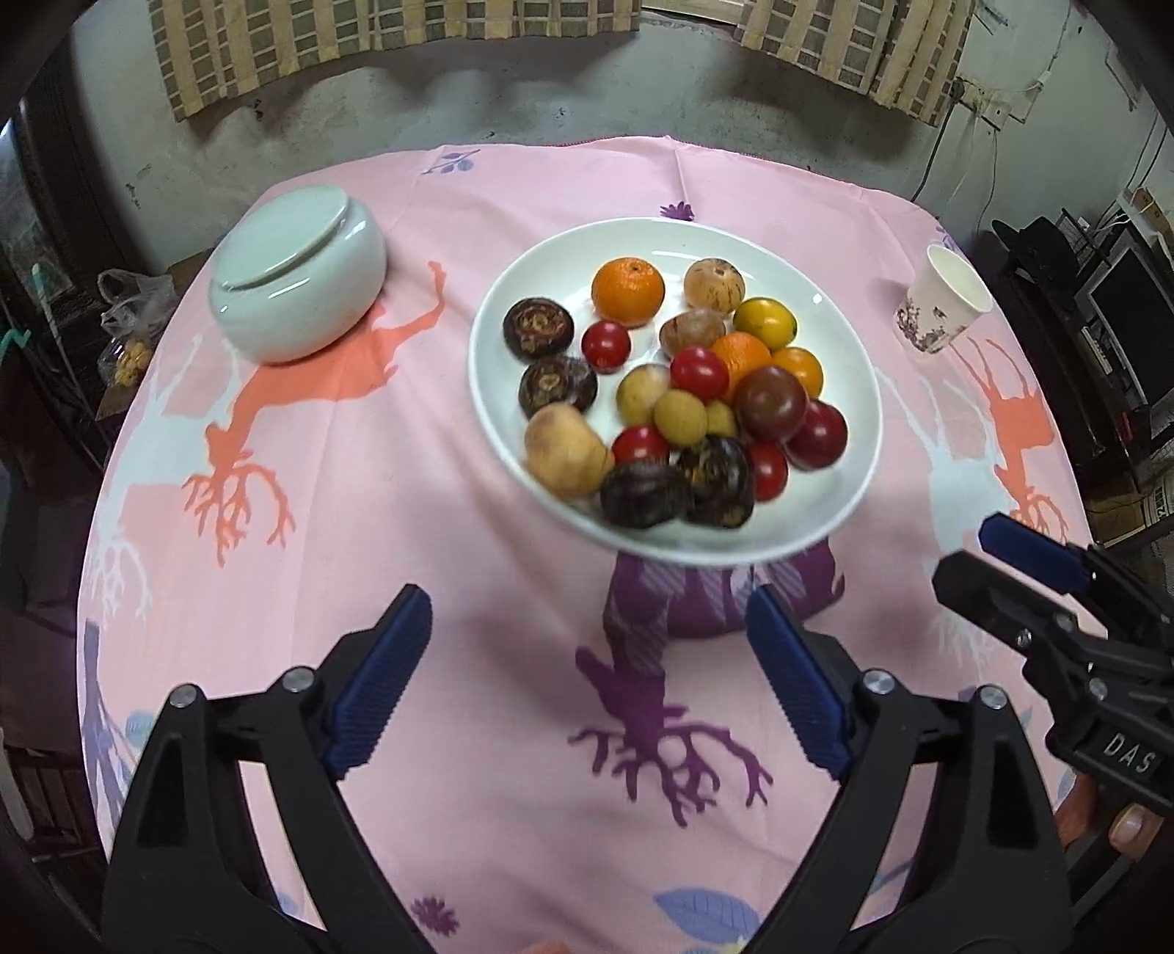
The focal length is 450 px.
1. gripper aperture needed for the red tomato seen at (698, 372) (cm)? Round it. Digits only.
3
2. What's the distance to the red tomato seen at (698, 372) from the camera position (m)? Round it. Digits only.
0.22
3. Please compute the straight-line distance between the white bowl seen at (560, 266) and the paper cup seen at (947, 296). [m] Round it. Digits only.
0.30
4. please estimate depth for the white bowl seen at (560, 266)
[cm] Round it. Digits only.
29
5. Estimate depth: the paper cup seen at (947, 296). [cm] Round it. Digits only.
24
